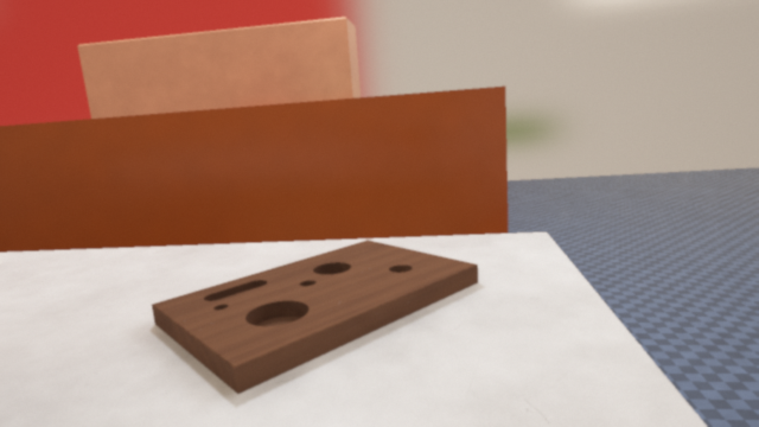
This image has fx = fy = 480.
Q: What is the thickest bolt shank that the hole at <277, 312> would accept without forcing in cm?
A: about 3 centimetres
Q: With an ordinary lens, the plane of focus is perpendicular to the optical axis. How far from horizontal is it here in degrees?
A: about 78 deg
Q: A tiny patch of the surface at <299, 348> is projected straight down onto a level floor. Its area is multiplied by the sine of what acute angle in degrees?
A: about 1 deg
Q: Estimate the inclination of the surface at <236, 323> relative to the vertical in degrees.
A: about 90 deg
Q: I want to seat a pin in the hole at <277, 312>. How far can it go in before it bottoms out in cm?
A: about 1 centimetre
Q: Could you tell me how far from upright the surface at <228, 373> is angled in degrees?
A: about 1 deg
